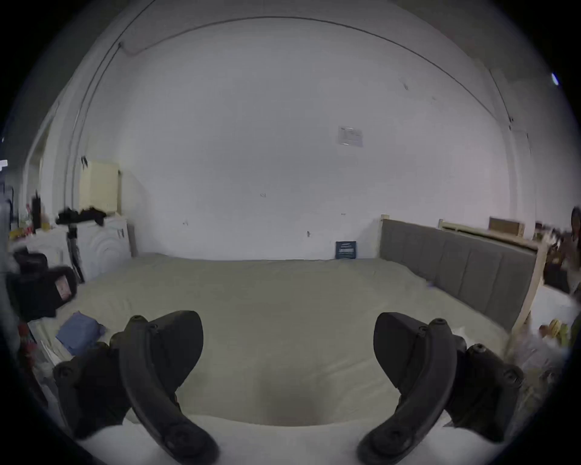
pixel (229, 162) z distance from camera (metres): 1.164
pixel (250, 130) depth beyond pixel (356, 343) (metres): 0.715
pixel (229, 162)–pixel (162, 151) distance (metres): 0.663
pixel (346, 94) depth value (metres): 1.123
